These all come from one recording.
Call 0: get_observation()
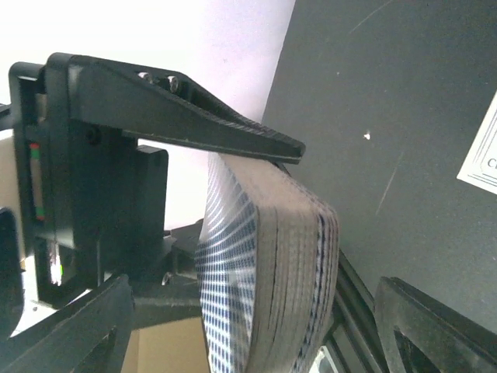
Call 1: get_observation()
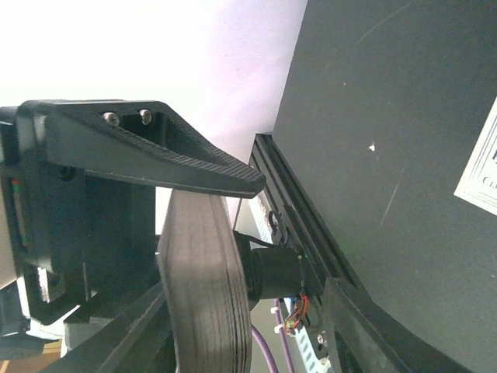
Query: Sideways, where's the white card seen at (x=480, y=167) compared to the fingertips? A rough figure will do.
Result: 0.13 metres to the right or so.
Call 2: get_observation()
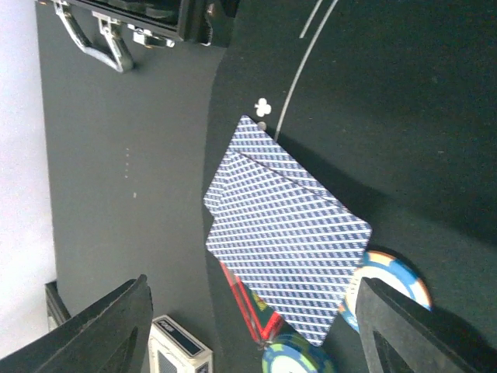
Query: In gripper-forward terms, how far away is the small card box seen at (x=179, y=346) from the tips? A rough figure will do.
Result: The small card box seen at (x=179, y=346) is 0.08 metres ahead.
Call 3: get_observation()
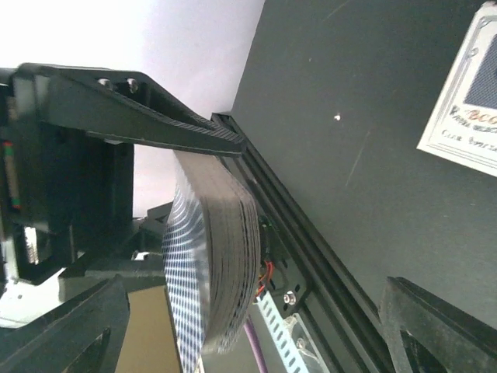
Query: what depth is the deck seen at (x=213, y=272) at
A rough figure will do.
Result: Around 0.09 metres.
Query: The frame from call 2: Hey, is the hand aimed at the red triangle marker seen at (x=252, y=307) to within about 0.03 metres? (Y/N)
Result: N
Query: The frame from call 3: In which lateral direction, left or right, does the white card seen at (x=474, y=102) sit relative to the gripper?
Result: I'm going with right.
